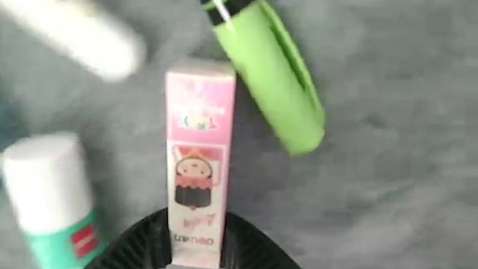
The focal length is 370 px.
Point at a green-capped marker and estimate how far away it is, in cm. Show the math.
Position in the image: (275, 74)
Opposite edges: (234, 66), (289, 33)
Apparent size = sqrt((289 - 234)^2 + (66 - 33)^2) = 64 px
Physical size ≈ 1.7 cm
Distance from the camera = focal length * physical size / apparent size = 370 * 1.7 / 64 = 9.8 cm
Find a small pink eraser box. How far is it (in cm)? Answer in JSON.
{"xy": [198, 189], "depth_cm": 10.6}
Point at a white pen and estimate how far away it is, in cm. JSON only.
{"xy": [49, 19], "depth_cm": 9.2}
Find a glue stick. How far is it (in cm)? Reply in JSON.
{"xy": [52, 198], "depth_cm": 10.9}
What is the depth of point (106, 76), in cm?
10.7
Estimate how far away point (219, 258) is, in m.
0.121
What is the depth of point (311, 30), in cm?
9.9
